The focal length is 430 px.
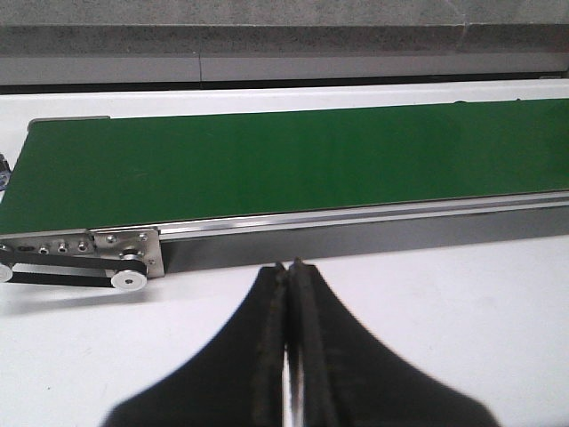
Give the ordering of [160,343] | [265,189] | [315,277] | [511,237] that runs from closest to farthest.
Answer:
[315,277] → [160,343] → [265,189] → [511,237]

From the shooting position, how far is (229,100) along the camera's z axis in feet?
2.019

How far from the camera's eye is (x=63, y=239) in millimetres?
347

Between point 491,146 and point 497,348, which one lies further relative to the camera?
point 491,146

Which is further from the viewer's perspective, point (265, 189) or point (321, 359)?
point (265, 189)

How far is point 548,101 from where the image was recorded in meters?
0.525

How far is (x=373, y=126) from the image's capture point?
473 mm

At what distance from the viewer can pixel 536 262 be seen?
0.443 meters

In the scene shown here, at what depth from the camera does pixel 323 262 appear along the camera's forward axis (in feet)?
1.410

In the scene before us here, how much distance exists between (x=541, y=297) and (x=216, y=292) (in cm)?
30.5

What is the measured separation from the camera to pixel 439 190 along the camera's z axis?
0.407 m

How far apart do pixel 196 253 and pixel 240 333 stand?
352 millimetres

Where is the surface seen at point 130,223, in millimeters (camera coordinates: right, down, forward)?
(-127, 24, 359)

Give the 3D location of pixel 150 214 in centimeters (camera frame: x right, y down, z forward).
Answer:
(-11.3, 1.8, 36.7)

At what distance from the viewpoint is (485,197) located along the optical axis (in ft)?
1.344

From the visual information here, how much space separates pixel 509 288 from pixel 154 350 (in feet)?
1.077

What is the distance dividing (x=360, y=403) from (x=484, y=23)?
678 millimetres

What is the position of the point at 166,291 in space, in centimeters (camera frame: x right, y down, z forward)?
(-10.7, 8.8, 39.5)

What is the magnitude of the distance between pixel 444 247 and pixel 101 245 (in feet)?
1.076

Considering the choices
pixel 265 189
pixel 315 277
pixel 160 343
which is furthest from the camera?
pixel 265 189

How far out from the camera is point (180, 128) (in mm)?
452

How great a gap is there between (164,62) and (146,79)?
3.9cm
